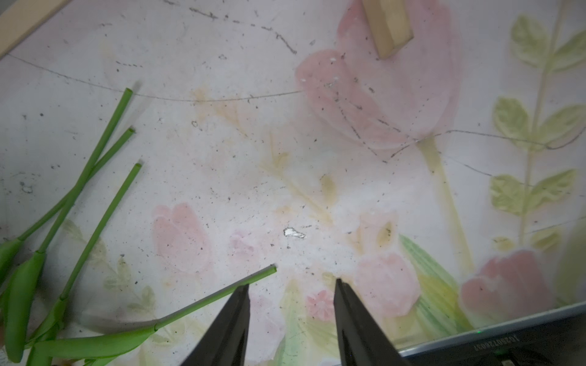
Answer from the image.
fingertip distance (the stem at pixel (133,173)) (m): 0.164
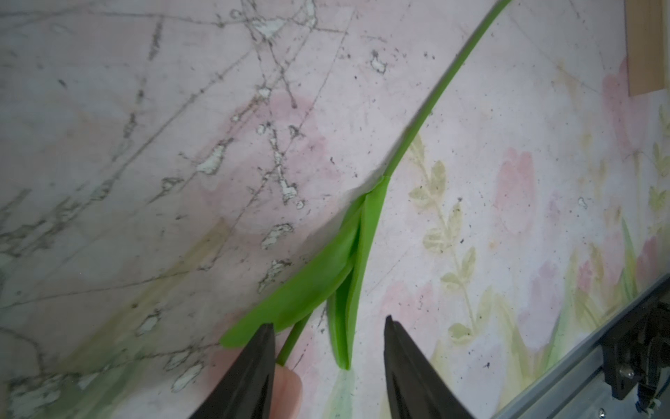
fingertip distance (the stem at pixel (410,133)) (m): 0.120
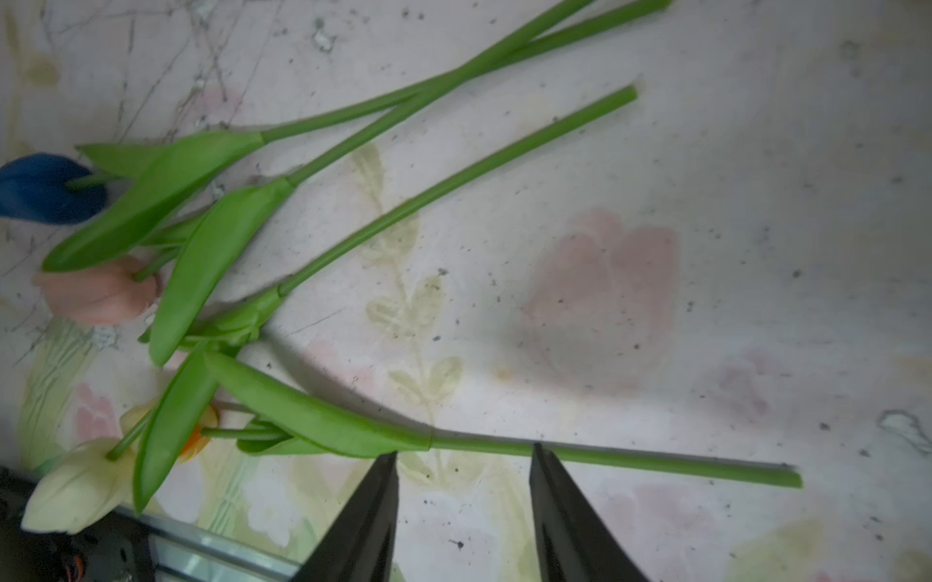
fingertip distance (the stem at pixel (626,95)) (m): 0.125
